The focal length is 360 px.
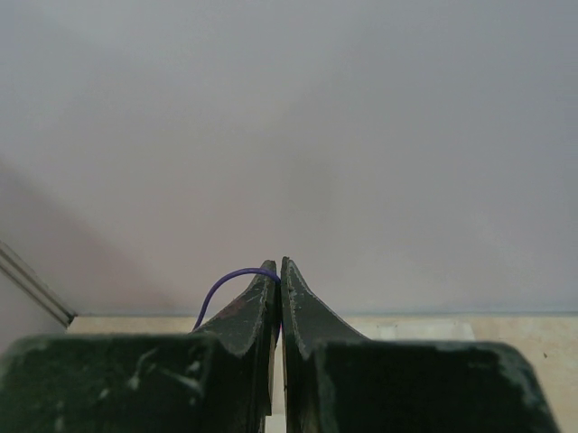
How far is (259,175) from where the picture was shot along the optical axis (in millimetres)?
507

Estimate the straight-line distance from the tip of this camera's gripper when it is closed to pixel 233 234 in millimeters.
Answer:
455

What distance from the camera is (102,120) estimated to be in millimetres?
488

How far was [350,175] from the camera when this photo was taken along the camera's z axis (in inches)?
19.07

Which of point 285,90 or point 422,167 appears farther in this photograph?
point 422,167

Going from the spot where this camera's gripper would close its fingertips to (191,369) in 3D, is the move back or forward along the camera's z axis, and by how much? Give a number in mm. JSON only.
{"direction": "back", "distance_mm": 117}

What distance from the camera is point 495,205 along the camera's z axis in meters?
0.480

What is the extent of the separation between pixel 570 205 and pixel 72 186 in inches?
29.10

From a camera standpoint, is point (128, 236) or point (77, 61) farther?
point (128, 236)

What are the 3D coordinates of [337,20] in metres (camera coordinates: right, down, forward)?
(0.050, -0.207, 0.365)

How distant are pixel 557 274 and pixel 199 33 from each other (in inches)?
24.25

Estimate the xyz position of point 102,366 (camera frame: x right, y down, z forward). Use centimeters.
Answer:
(-1.7, 1.3, 3.2)

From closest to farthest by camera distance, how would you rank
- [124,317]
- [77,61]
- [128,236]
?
[77,61]
[128,236]
[124,317]

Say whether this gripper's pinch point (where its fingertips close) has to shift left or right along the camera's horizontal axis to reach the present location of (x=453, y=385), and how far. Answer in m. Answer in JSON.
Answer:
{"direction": "right", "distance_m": 0.018}

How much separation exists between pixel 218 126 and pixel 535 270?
524mm

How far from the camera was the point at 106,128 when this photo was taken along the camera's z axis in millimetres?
496

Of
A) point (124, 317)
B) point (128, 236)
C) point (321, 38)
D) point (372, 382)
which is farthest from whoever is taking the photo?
point (124, 317)

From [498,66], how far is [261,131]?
0.277 meters

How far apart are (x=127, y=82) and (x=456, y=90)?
396 millimetres

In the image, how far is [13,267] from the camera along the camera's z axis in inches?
29.09

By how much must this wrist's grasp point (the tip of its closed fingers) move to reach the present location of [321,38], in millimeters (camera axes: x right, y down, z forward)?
(39, -215, 230)

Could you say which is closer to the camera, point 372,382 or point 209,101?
point 372,382

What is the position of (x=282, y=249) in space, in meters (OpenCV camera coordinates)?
(-0.011, 0.051, 0.600)

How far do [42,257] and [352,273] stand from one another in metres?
0.630

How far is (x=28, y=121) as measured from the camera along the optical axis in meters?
0.507

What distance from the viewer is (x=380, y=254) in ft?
1.881

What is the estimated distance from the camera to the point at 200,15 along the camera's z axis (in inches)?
15.03
